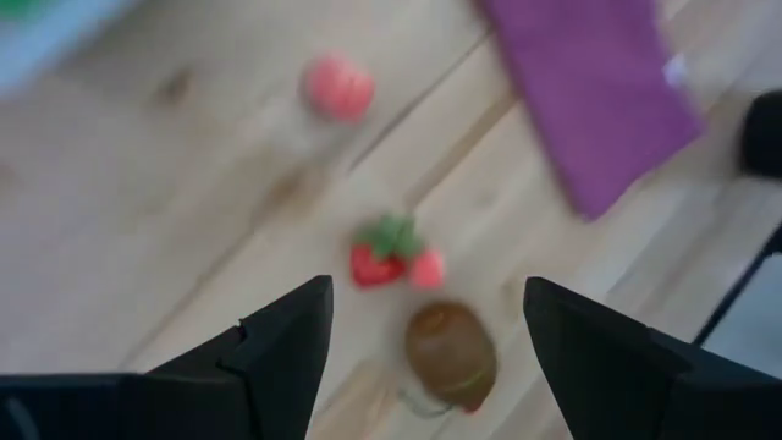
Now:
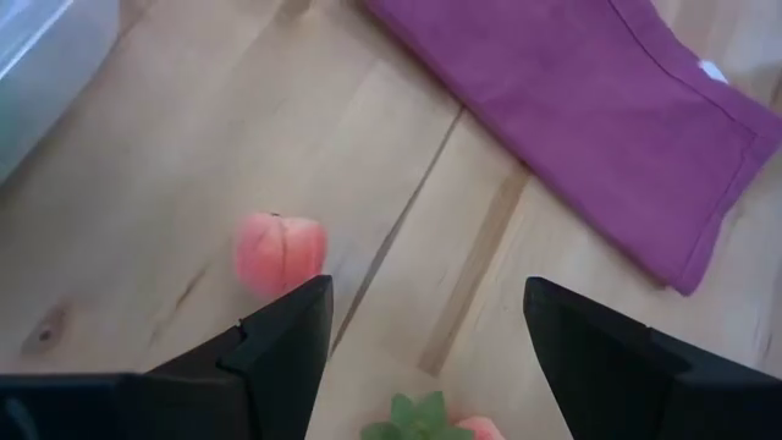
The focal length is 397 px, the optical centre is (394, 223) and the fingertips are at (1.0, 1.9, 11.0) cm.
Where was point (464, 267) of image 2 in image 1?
[451, 149]
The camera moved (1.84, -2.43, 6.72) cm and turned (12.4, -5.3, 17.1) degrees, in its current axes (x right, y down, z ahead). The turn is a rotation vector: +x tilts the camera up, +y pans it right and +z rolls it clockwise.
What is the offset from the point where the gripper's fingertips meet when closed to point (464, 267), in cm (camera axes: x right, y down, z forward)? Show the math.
Match in image 1: (451, 149)
Lens distortion: small
With the camera's turn undone = (451, 149) rotated by (-12.4, 5.3, -17.1) degrees = (475, 215)
Disparity in y = 215 − 267 = -52 px
Pixels from centre = 215 − 223 = -8 px
Depth = (focal length × move down − pixels from centre × move ahead) / disparity = (397 × (-2.43) − (-8) × 6.72) / (-52) = (-964.71 − (-53.76)) / (-52) = -910.95 / (-52) = 17.5 cm
Right of the camera = (x − centre x) × depth / focal length = (464 − 394) × 17.5 / 397 = 3.1 cm
Down from the camera = (y − centre y) × depth / focal length = (267 − 223) × 17.5 / 397 = 1.9 cm
Offset = (right, down, depth) − fingertips = (3.1, 1.9, 17.5) − (1.0, 1.9, 11.0) = (2.1, 0.0, 6.5) cm
Would closing now pinch that exact spot? no
